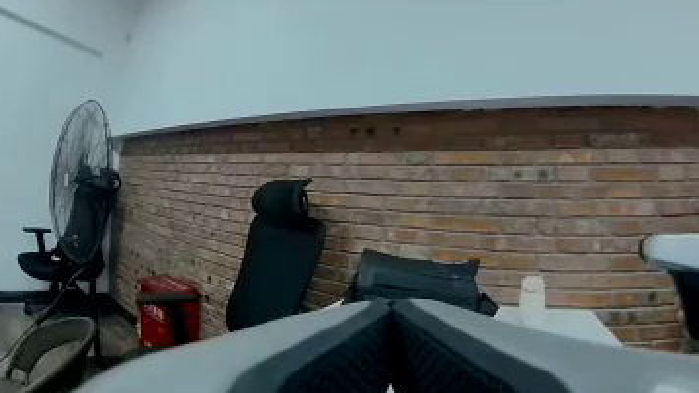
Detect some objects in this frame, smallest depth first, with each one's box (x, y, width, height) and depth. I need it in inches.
- black bag: [346, 250, 152, 65]; 26.9 in
- white bottle: [519, 276, 28, 52]; 28.1 in
- red toolbox: [137, 276, 64, 72]; 36.4 in
- black office chair: [226, 180, 100, 152]; 39.5 in

